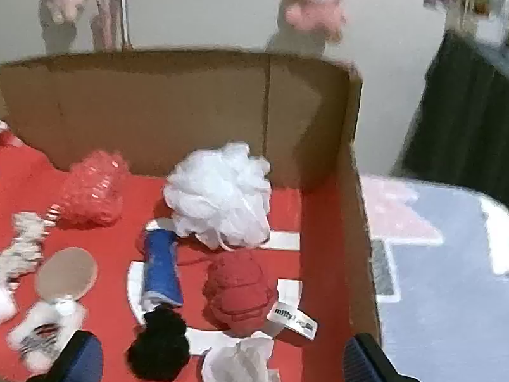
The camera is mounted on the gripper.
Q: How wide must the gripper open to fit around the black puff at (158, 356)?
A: 3.6cm
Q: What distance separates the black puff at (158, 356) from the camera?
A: 23.3cm
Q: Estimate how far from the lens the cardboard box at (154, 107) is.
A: 35.0cm
